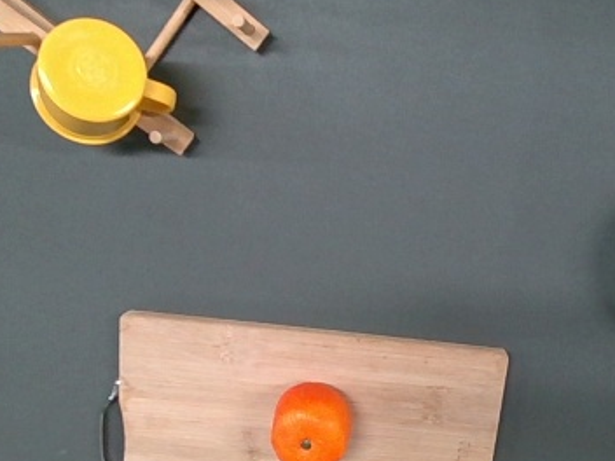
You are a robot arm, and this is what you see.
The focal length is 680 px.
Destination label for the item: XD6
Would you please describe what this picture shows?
The picture shows an orange fruit on a wooden cutting board, with a yellow mug on a wooden rack nearby, all on a dark grey surface.

Depth reading at the orange located at (x=311, y=426)?
around 52.2 centimeters

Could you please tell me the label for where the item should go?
The item should go to the place labelled XD6.

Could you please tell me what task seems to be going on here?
Possibly picking up or placing items

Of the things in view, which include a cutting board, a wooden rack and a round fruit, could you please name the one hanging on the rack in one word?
Mug

What's the distance between the orange located at (x=311, y=426) and point (x=41, y=182)?
around 30.2 centimeters

Now find how far point (x=568, y=247) is from point (x=399, y=245).
around 14.1 centimeters

